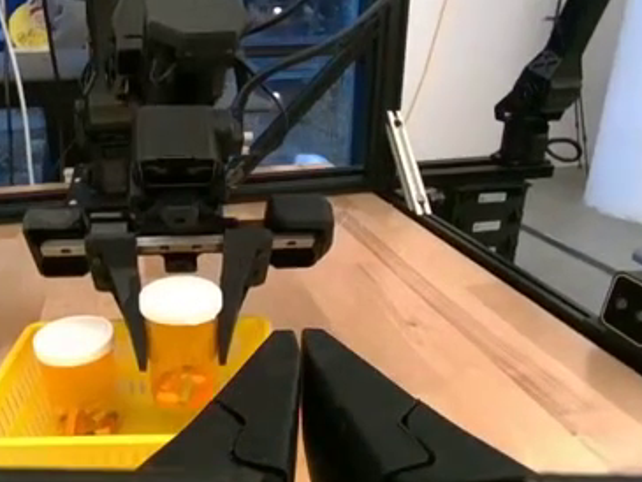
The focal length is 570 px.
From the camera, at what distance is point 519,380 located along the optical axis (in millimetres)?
409

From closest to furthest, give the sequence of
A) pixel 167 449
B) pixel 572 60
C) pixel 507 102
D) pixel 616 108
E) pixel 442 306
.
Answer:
pixel 167 449
pixel 442 306
pixel 572 60
pixel 507 102
pixel 616 108

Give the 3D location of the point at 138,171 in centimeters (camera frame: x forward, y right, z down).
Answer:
(31.3, -10.4, -3.9)

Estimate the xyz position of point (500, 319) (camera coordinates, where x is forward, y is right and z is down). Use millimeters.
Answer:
(491, 145, 65)

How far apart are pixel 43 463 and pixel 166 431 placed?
0.323 feet

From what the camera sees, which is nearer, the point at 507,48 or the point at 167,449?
the point at 167,449

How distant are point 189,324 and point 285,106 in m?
0.519

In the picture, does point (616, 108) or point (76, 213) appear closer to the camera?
point (76, 213)

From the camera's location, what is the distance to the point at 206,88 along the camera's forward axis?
347mm

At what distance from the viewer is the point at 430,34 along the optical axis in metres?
2.736

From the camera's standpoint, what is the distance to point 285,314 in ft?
1.586

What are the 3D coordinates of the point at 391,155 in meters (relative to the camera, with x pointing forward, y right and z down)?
(0.800, 0.093, -0.116)

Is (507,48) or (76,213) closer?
(76,213)

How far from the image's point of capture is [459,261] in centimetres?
60.5

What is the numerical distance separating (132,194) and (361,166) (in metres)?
0.522

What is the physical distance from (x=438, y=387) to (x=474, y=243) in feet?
0.918

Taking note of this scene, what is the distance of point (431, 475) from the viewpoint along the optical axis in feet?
0.185

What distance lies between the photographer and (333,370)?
86 millimetres

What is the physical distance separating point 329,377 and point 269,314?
0.403 m

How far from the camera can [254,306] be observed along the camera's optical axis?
1.622ft

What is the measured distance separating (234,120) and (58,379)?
0.569 ft

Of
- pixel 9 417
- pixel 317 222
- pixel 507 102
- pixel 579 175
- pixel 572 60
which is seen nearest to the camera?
pixel 9 417

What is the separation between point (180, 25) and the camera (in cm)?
32.0
